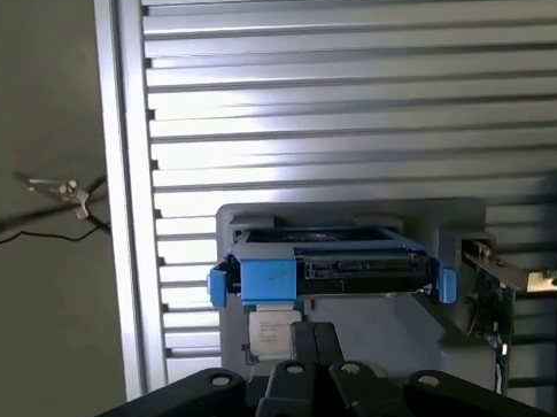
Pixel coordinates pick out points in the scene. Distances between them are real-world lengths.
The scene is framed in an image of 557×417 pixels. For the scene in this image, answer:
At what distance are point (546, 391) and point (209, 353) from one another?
0.958ft

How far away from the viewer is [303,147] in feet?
1.193

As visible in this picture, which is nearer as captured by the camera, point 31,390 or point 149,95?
point 149,95

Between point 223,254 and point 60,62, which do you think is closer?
point 223,254

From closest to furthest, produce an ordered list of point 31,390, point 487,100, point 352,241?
point 352,241 < point 487,100 < point 31,390

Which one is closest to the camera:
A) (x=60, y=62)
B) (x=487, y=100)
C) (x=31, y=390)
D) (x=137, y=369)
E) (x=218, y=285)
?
(x=218, y=285)

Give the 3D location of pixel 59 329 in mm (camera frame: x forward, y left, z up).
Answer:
(1285, 629, -346)

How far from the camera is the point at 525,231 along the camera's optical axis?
0.372 m

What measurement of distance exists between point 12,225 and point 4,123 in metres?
0.780

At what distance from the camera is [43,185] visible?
123.9cm

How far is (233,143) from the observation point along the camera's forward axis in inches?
14.32

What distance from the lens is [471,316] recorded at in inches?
13.21

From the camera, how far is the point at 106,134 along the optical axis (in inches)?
14.34

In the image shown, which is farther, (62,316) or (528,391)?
(62,316)

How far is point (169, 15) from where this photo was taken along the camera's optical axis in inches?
13.96

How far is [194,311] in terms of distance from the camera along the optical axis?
0.380 m

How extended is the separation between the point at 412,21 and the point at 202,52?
167mm

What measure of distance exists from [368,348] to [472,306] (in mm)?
92

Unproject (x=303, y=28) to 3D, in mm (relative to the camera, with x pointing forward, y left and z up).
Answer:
(353, -20, 141)

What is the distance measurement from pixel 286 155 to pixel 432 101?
0.124m

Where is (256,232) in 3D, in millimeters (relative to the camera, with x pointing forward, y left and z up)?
(317, 15, -17)

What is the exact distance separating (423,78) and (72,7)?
114.8cm

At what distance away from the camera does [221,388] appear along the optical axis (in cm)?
9.9
